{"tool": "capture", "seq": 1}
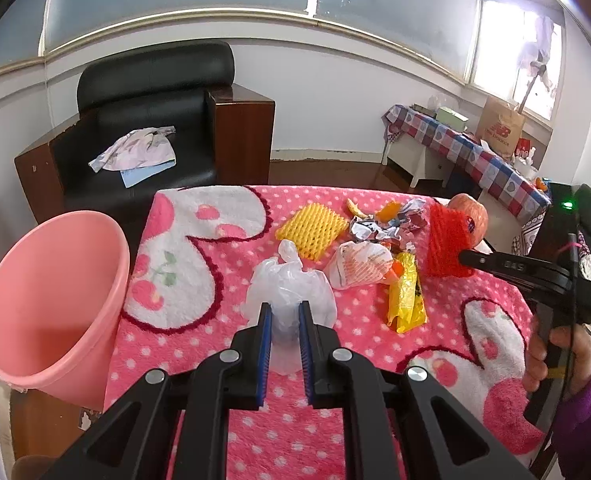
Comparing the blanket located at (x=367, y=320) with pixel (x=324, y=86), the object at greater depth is pixel (x=324, y=86).
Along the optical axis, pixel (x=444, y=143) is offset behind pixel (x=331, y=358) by 118.0 centimetres.
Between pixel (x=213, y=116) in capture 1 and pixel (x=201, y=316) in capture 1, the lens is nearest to pixel (x=201, y=316) in capture 1.
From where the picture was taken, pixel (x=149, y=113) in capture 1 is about 85.0 centimetres away.
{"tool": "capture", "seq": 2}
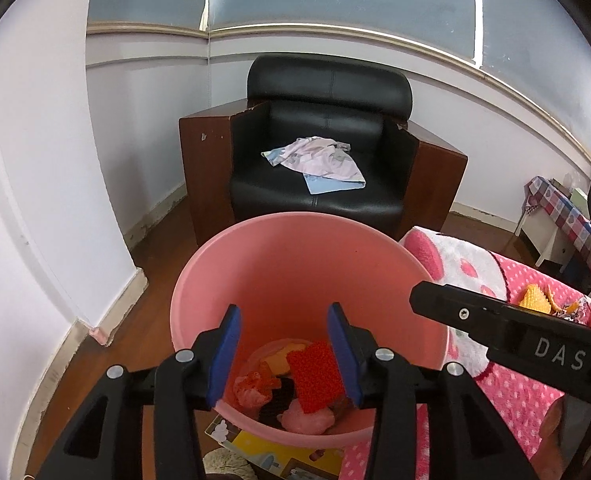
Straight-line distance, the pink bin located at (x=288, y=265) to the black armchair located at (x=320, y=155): 63.7 centimetres.
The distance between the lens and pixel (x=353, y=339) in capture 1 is 19.5 centimetres.
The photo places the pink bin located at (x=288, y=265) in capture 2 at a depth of 27.8 centimetres.
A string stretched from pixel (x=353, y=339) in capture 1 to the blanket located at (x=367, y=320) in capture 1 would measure 2.5 centimetres.
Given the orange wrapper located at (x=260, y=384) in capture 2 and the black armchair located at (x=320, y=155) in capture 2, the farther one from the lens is the black armchair.
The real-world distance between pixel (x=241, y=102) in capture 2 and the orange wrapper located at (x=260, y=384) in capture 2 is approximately 105.3 centimetres.
